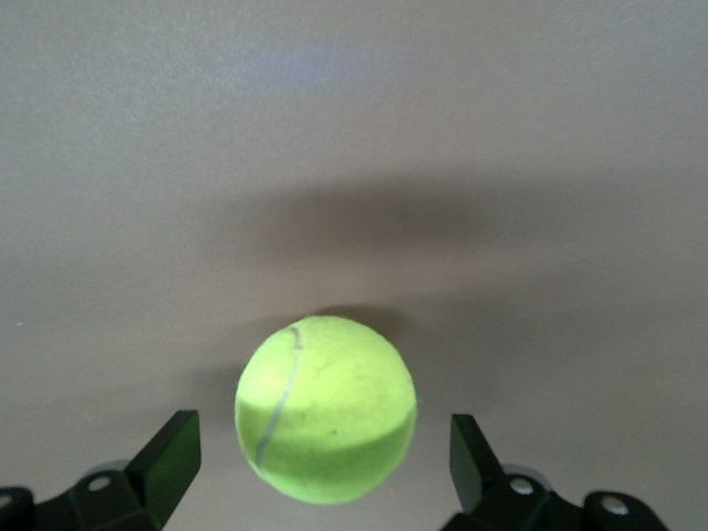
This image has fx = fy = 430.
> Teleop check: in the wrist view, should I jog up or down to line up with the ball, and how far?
up by 0.016 m
